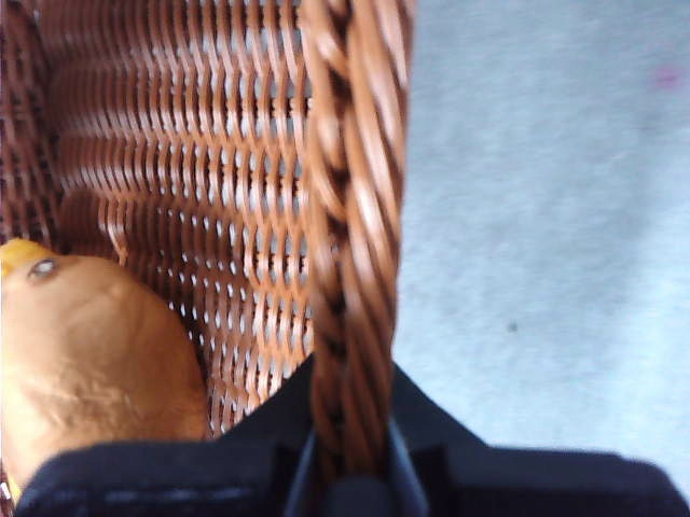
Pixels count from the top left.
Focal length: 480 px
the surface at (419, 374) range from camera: 28.3 cm
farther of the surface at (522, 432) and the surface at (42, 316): the surface at (522, 432)
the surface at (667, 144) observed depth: 21.6 cm
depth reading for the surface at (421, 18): 25.2 cm
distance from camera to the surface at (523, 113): 23.8 cm
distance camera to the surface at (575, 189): 23.4 cm
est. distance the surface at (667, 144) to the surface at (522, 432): 16.0 cm
